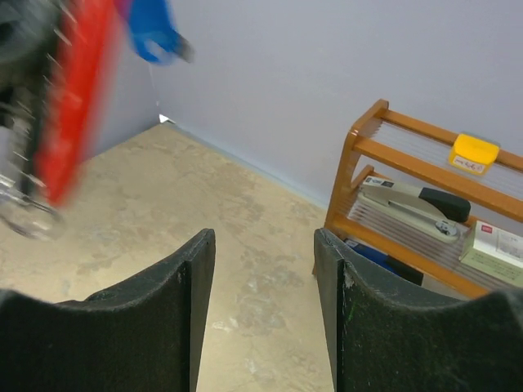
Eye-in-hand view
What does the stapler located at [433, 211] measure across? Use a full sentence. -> The real width of the stapler located at [433, 211] is roughly 5.6 cm.
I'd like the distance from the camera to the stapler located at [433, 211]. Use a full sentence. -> Along the camera's viewing axis, the stapler located at [433, 211] is 44.2 cm out.
